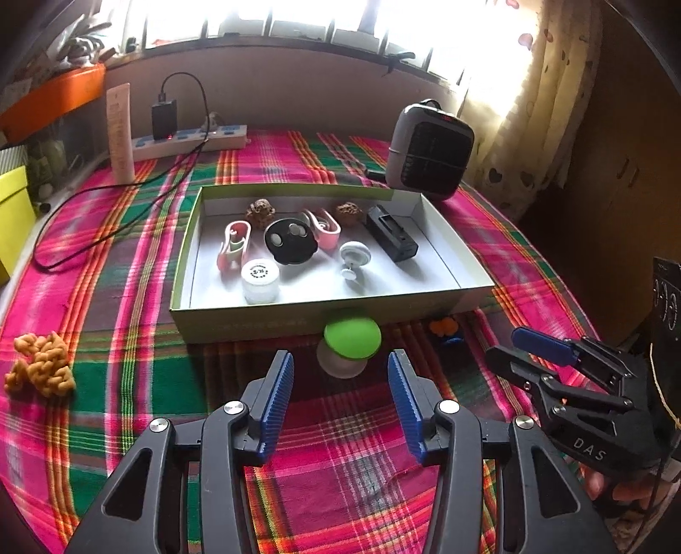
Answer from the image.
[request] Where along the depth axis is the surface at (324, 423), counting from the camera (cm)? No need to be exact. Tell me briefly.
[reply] Looking through the camera, the surface at (324, 423) is about 14 centimeters away.
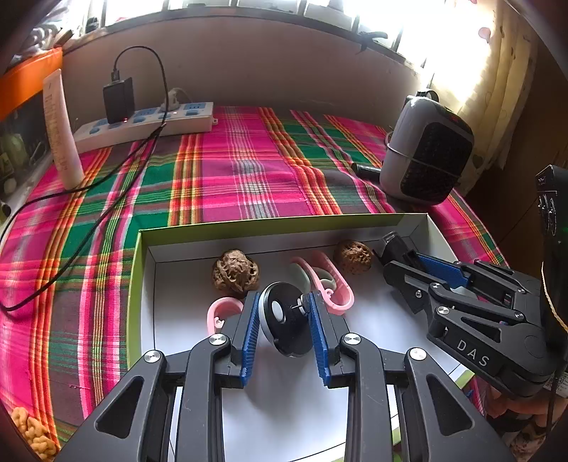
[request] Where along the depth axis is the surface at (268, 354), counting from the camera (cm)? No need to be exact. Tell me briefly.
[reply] Looking through the camera, the surface at (268, 354) is about 12 centimeters away.
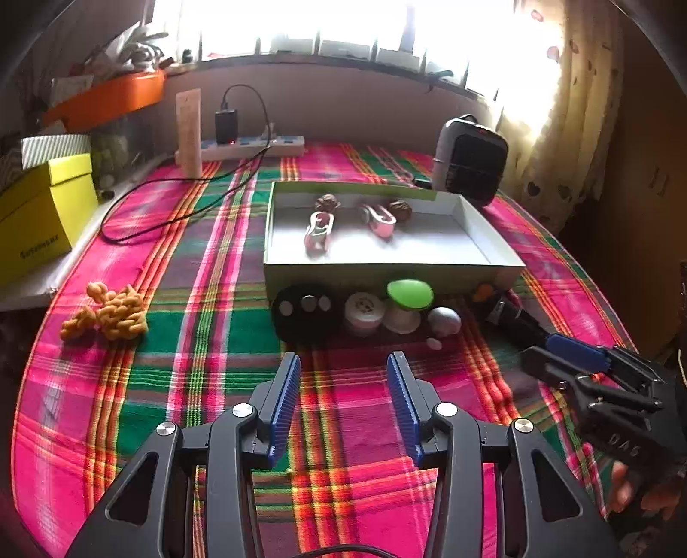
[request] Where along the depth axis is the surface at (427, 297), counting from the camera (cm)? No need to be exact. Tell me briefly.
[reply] Looking through the camera, the surface at (427, 297) is about 18 centimeters away.
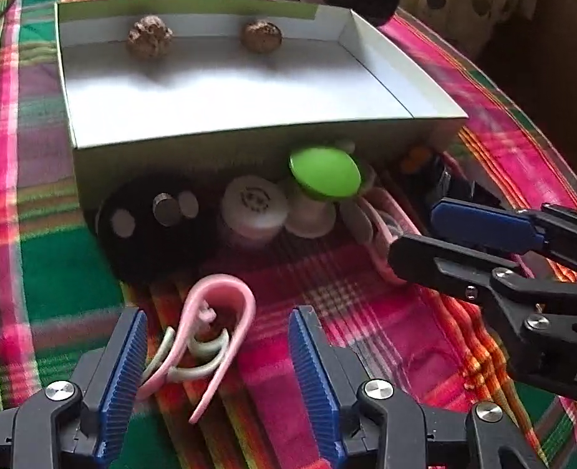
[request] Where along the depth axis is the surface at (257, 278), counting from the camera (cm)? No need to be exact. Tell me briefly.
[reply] Looking through the camera, the surface at (257, 278) is about 15 centimeters away.
